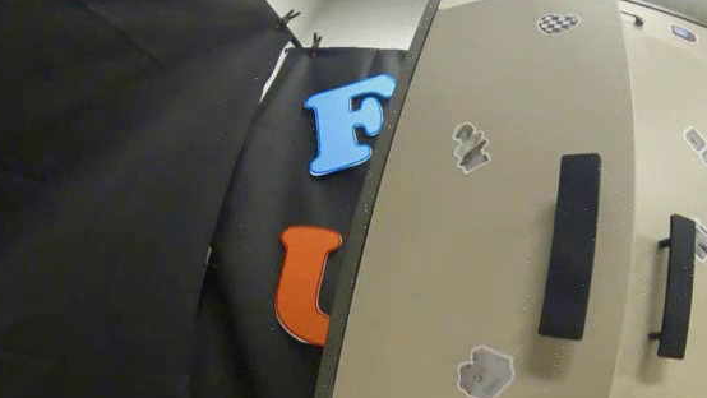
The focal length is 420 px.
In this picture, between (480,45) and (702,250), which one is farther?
(480,45)

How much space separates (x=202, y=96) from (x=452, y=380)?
899 mm

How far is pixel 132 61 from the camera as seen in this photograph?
2.324ft

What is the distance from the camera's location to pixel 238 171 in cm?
104.8

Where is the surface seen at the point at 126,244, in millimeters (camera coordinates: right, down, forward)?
(-459, 73, 731)

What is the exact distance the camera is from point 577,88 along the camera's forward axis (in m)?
0.337

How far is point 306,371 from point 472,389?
679 mm

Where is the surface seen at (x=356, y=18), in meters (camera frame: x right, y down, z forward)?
(-0.029, -1.035, 1.867)

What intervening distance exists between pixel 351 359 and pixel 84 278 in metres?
0.576

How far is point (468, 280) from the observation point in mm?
320

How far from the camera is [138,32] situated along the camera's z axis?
69.8cm

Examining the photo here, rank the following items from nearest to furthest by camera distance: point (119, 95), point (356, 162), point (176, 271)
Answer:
1. point (119, 95)
2. point (176, 271)
3. point (356, 162)

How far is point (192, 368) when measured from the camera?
0.853 m

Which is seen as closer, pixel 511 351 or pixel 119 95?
pixel 511 351

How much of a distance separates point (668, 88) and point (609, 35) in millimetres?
116

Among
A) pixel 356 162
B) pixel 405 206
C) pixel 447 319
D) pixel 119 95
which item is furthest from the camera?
pixel 356 162

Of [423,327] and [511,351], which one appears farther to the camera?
[423,327]

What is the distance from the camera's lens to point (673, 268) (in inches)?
9.81

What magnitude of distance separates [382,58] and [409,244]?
3.219 feet

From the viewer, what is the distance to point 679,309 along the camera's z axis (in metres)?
0.236

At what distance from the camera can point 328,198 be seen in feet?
3.314

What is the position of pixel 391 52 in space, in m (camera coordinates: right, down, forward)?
(0.094, -0.524, 1.202)

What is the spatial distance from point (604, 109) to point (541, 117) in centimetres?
6.0
